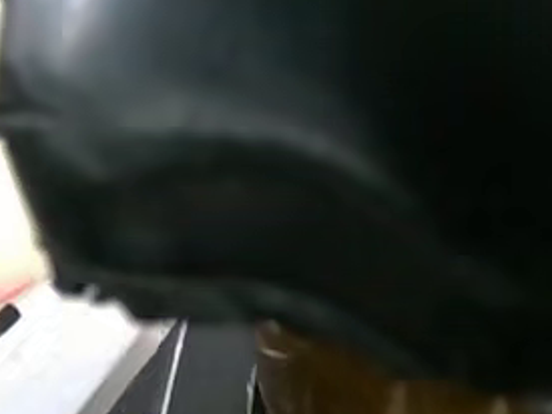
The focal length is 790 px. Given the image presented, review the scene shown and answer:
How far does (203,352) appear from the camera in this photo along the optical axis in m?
0.067

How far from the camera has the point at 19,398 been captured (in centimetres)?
12.0

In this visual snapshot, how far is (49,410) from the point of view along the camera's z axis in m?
0.116

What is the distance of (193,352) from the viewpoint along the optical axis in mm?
67

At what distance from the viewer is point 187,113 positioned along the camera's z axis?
5.1cm

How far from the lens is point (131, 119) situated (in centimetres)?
5.2

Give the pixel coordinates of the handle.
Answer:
(442,39)

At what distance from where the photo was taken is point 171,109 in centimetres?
5.1
